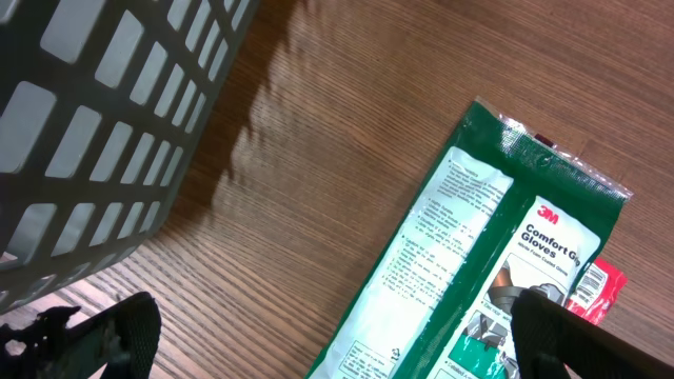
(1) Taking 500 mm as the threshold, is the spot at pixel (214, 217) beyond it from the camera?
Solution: No
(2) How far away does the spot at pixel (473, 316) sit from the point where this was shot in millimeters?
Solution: 238 mm
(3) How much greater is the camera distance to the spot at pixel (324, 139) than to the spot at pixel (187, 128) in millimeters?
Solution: 51 mm
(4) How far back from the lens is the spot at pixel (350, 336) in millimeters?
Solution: 238 mm
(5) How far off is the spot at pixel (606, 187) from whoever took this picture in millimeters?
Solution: 261 mm
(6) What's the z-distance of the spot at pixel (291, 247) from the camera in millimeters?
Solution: 259 mm
